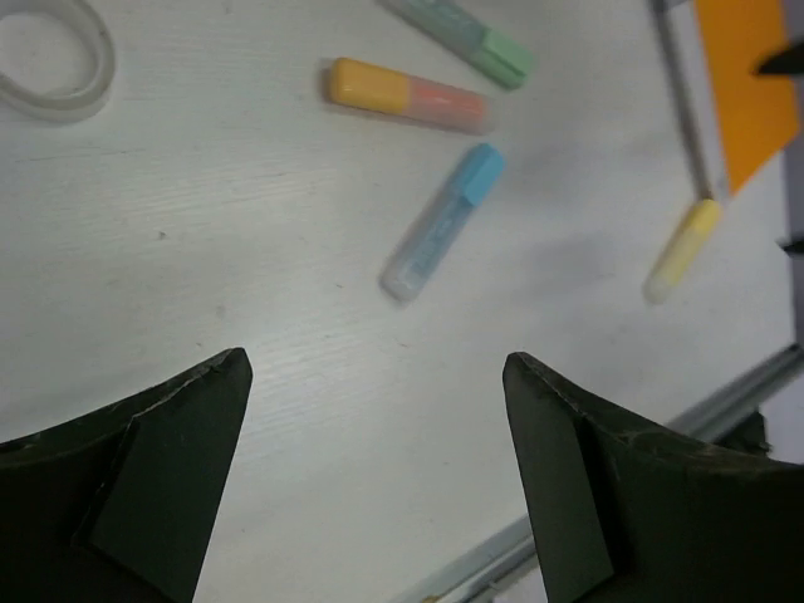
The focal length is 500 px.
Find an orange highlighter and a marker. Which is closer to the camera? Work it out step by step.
Orange highlighter: pixel (358, 84), depth ≈ 26.1 cm
Marker: pixel (422, 250), depth ≈ 29.4 cm
Compare the depths: 26.1 < 29.4
Closer: orange highlighter
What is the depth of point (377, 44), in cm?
28.5
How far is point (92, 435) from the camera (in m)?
0.082
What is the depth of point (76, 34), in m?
0.208
